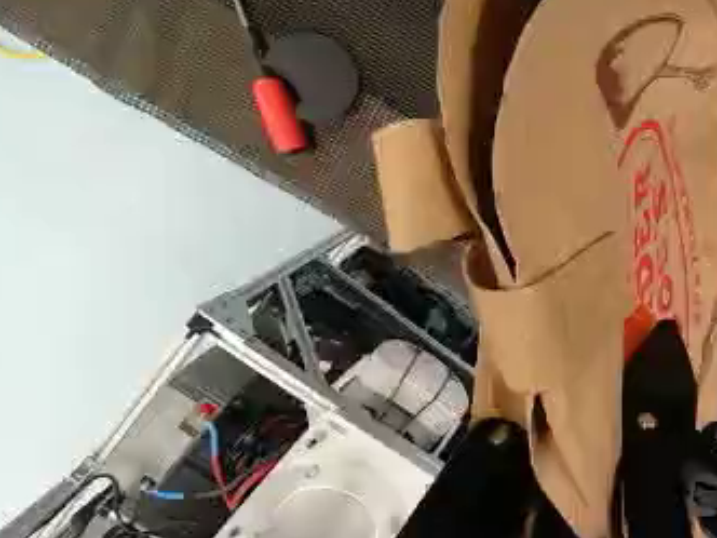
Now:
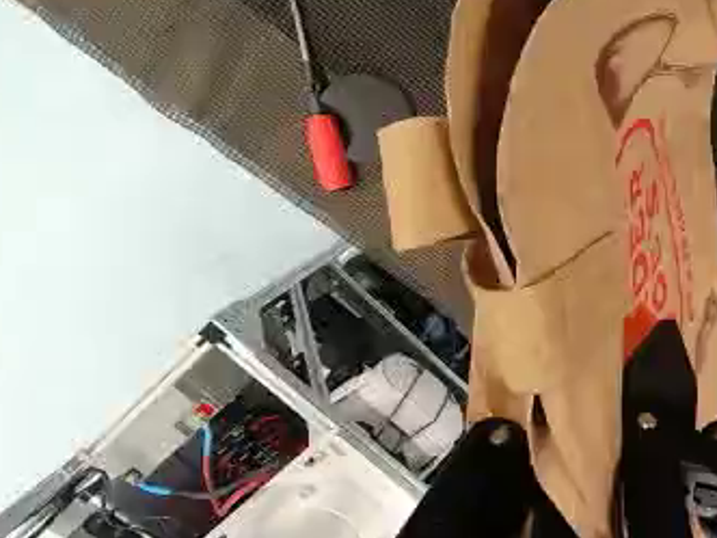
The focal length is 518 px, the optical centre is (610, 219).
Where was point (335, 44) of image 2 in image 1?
[272, 7]
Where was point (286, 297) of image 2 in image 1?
[274, 289]
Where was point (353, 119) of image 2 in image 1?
[299, 80]
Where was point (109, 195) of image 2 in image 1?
[103, 227]
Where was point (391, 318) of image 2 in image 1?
[388, 308]
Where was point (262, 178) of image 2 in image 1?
[213, 148]
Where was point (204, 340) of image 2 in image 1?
[192, 331]
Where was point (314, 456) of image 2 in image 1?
[315, 437]
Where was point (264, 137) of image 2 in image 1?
[216, 109]
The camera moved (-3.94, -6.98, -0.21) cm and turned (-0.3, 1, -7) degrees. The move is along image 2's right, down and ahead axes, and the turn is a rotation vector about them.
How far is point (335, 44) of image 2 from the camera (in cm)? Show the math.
Match in image 1: (272, 7)
Lens distortion: small
With the camera's turn undone = (272, 7) rotated by (0.3, -1, 7) degrees = (287, -39)
Parallax in y = -39 - 44 = -83 px
Pixels from centre = -39 - 219 = -258 px
Depth = (focal length · move down - pixels from centre · move ahead) / parallax = (518 · (-6.98) - (-258) · (-0.21)) / (-83) = (-3615.64 - 54.18) / (-83) = -3669.82 / (-83) = 44.2 cm
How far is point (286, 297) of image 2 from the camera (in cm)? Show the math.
Match in image 1: (274, 289)
Lens distortion: small
With the camera's turn undone = (274, 289) rotated by (0.3, -1, 7) degrees = (255, 245)
Parallax in y = 245 - 297 = -52 px
Pixels from centre = 245 - 219 = 26 px
Depth = (focal length · move down - pixels from centre · move ahead) / parallax = (518 · (-6.98) - 26 · (-0.21)) / (-52) = (-3615.64 - (-5.46)) / (-52) = -3610.18 / (-52) = 69.4 cm
